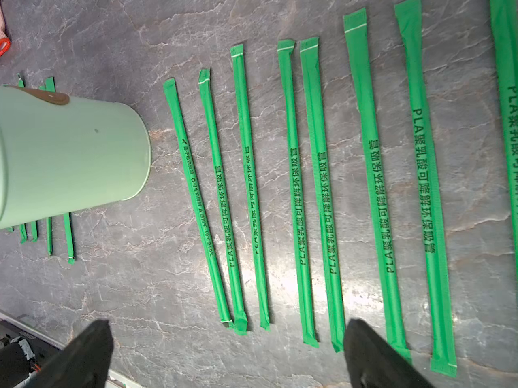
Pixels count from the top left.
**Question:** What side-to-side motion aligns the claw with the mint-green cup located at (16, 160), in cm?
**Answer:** Approximately 14.3 cm to the left.

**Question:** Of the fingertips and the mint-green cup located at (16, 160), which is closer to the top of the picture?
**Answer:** The mint-green cup located at (16, 160) is nearer the top of the picture than the fingertips.

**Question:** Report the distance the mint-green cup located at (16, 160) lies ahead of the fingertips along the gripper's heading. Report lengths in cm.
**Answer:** It's 10.8 cm.

